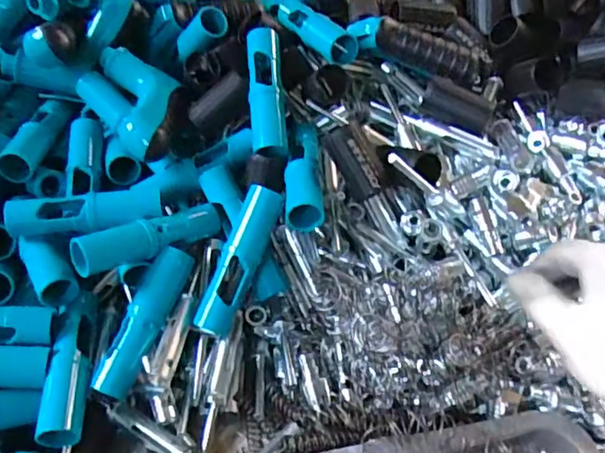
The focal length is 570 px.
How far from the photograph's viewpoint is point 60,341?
0.435 m

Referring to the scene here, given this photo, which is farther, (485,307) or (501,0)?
(501,0)

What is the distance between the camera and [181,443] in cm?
43.3

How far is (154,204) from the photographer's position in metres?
0.463

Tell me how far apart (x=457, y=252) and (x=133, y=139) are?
28.4 centimetres

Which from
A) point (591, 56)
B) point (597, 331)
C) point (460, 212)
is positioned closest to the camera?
point (597, 331)

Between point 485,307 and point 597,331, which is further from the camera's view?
point 485,307

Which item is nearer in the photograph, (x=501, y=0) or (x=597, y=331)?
(x=597, y=331)

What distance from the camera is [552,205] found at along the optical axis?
18.79 inches

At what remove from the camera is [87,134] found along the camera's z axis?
0.536 meters

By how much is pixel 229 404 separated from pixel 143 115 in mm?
249

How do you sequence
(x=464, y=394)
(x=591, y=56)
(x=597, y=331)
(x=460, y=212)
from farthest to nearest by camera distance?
(x=591, y=56) > (x=460, y=212) > (x=464, y=394) > (x=597, y=331)

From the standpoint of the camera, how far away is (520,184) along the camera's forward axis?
0.485 meters

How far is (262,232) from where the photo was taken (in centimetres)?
45.7

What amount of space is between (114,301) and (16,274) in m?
0.080

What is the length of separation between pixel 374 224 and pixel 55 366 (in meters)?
0.276

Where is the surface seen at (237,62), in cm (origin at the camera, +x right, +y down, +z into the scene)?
(-6.3, -15.9, 55.6)

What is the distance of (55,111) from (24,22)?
0.309 ft

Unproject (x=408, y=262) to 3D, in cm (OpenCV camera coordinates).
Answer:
(9.0, 3.1, 48.4)

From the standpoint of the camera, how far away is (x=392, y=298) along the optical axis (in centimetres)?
47.4

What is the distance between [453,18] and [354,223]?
244mm

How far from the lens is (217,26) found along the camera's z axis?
55.0cm

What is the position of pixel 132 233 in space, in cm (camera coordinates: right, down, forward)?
(-13.0, 0.6, 44.2)
